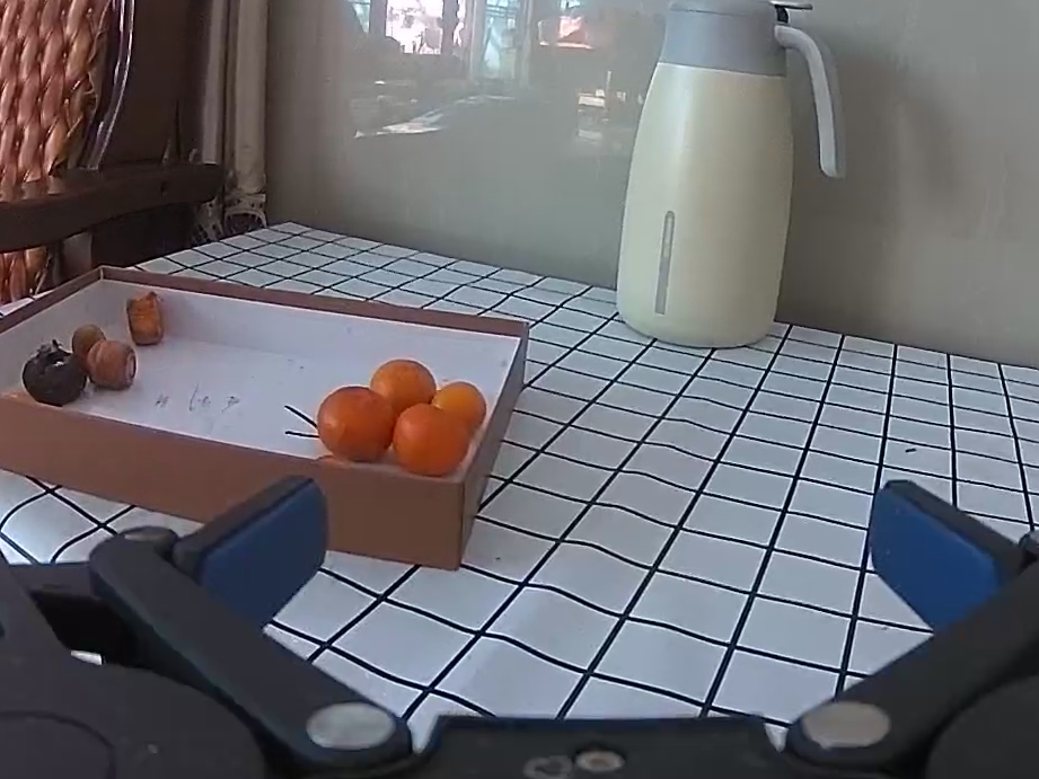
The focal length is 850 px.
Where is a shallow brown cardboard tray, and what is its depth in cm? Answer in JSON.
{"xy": [280, 338], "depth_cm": 54.9}
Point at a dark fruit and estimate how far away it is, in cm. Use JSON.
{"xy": [54, 379], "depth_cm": 42.8}
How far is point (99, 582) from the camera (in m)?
0.073
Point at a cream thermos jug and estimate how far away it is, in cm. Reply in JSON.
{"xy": [706, 217], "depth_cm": 62.7}
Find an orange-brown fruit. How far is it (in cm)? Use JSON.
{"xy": [354, 419], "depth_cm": 42.2}
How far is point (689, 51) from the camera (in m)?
0.616
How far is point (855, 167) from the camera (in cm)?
71.5
